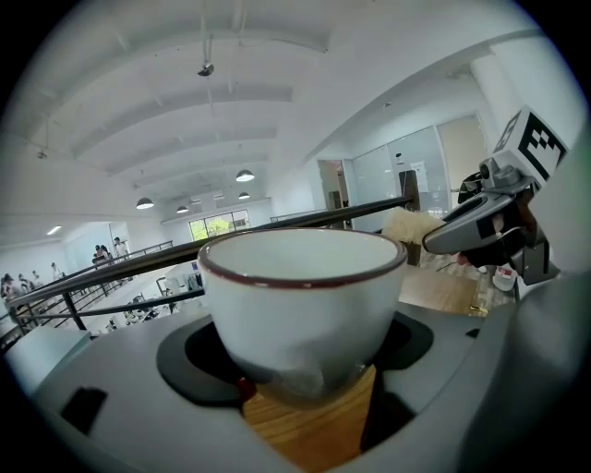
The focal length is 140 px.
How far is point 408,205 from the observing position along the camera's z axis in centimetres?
121.1

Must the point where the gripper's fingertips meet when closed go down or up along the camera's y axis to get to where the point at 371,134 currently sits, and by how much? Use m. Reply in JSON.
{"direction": "up", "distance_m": 2.716}

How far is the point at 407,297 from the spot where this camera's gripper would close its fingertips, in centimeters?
46.2

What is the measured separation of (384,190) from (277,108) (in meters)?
3.442

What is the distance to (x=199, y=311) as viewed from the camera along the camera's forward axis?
38.1cm

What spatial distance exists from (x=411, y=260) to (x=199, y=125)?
14.797ft

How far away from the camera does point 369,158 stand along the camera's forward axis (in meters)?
3.445

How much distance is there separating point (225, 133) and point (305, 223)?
3.780 metres

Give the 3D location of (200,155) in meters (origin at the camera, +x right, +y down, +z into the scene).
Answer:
(-2.760, -2.257, 3.188)

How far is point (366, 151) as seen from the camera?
11.258ft

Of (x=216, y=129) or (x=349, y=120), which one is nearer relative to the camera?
(x=349, y=120)

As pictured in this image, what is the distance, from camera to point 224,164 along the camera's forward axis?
4.045 meters

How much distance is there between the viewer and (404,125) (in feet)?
7.361

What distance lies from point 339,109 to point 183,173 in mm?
4665

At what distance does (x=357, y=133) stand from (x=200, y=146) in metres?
4.257

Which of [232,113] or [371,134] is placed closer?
[232,113]

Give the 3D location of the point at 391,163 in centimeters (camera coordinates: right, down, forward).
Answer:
(241.0, -183.8, 299.6)

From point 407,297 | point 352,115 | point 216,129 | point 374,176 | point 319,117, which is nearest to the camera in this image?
point 407,297

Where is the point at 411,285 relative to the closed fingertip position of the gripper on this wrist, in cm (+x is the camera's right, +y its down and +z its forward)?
(41.2, 13.3, 30.7)

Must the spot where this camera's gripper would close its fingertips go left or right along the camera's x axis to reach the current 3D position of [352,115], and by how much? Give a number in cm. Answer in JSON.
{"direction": "right", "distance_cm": 71.8}

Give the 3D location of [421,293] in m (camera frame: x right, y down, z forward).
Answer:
(0.421, 0.200, 0.363)

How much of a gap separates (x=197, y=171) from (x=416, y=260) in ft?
18.895

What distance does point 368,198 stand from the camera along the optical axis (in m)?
3.863

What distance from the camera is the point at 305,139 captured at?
2.538m

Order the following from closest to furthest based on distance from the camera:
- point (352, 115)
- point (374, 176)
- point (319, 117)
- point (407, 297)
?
point (407, 297), point (352, 115), point (319, 117), point (374, 176)

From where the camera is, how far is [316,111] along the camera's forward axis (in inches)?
77.29

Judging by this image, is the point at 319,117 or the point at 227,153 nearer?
the point at 319,117
